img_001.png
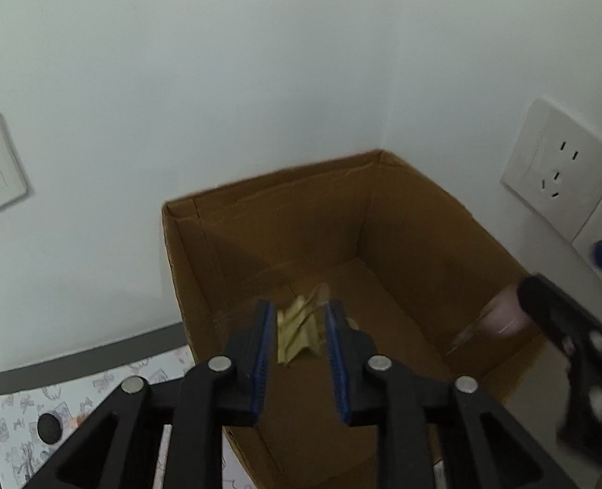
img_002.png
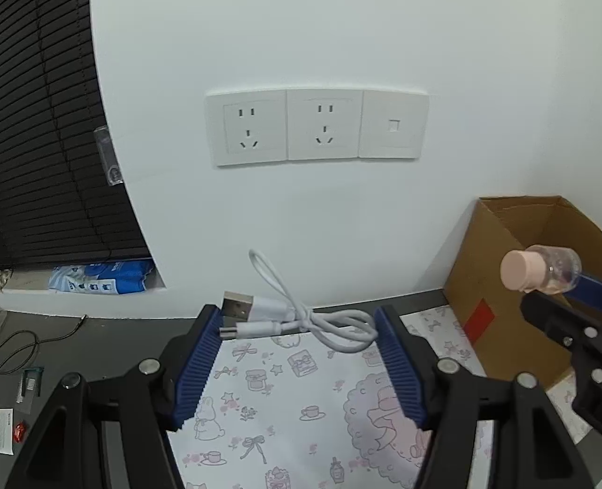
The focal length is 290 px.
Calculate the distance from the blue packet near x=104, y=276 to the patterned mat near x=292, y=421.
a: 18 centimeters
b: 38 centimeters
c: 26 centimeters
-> b
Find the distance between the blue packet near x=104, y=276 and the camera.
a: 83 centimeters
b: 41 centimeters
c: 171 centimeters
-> b
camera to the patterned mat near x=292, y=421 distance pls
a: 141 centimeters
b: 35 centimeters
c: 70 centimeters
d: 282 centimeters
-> b
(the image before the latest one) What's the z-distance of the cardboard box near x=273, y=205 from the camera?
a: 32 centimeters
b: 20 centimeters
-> a
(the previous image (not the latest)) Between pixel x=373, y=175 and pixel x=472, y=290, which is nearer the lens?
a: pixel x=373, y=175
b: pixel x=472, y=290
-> b
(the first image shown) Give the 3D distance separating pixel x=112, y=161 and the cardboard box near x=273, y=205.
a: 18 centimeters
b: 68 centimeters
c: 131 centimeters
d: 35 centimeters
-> a
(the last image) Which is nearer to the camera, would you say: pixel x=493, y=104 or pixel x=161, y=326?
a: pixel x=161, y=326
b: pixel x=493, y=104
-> b
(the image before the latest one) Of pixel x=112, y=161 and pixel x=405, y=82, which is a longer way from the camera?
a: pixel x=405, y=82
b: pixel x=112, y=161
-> a
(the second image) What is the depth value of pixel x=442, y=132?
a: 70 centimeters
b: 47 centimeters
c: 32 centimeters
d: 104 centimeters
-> c
